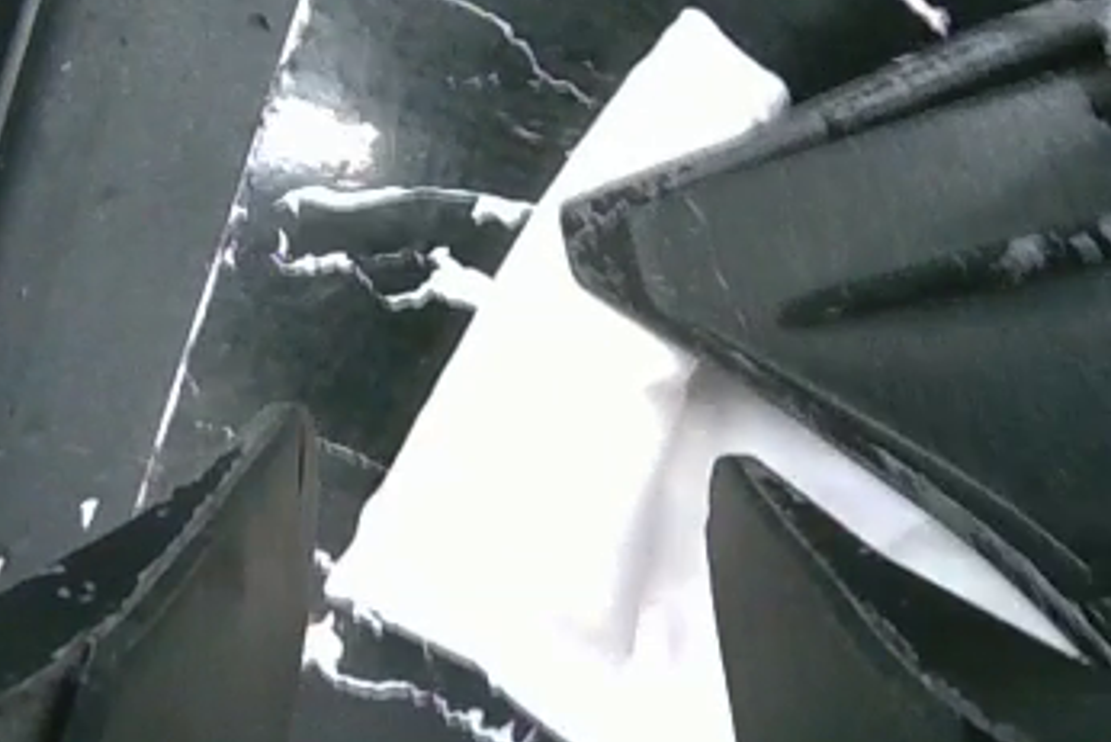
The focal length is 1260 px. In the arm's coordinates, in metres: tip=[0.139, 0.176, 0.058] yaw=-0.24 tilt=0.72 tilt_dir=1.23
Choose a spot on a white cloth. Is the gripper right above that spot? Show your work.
White cloth: pixel (534, 534)
Where the gripper would land: (476, 399)
Gap right in the picture ≈ 0.007 m
Gap up in the picture ≈ -0.018 m
Picture right, in the arm's axes = (cos(yaw), sin(yaw)) = (cos(-0.24), sin(-0.24)) = (0.971, -0.238)
Picture up, in the arm's axes = (-sin(yaw), cos(yaw)) = (0.238, 0.971)
Move = gap right × picture right + gap up × picture up = 0.007 × (0.971, -0.238) + (-0.018) × (0.238, 0.971) = (0.003, -0.019) m
Goal = tip + move = (0.139, 0.176) + (0.003, -0.019) = (0.142, 0.157) m
Length of the move = √(0.003² + (-0.019)²) = 0.019 m
Lined up (within 0.02 m)? 0.019 < 0.02, so yes
